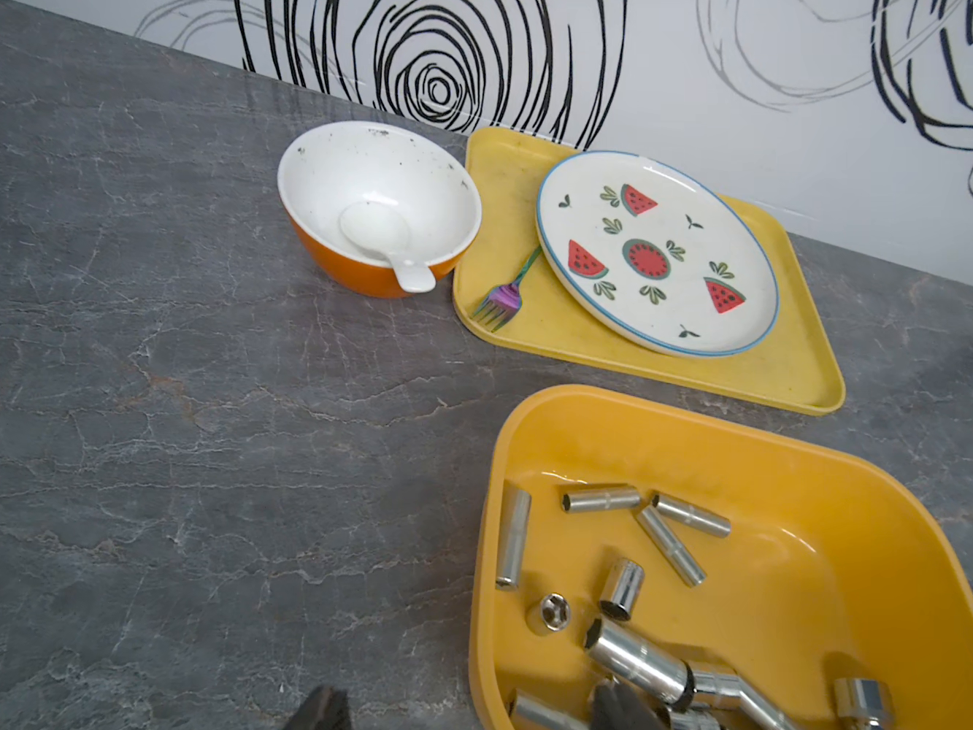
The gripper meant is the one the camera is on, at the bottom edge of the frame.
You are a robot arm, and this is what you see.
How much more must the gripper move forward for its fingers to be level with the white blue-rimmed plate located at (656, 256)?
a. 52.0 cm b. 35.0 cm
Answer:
b. 35.0 cm
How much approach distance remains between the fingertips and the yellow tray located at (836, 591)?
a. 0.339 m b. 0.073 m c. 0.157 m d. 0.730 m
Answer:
c. 0.157 m
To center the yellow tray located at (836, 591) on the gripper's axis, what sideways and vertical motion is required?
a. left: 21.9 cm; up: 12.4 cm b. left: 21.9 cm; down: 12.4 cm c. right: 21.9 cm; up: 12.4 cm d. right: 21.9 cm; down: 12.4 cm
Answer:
d. right: 21.9 cm; down: 12.4 cm
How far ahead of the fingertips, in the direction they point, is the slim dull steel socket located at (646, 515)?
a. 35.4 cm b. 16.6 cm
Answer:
b. 16.6 cm
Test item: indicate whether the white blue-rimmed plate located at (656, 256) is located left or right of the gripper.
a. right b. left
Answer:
a. right
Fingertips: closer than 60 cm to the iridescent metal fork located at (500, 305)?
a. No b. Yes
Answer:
b. Yes
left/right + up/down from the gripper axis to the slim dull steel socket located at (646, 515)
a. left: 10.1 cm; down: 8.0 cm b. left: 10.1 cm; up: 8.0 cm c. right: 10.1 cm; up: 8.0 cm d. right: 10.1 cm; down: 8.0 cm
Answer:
d. right: 10.1 cm; down: 8.0 cm
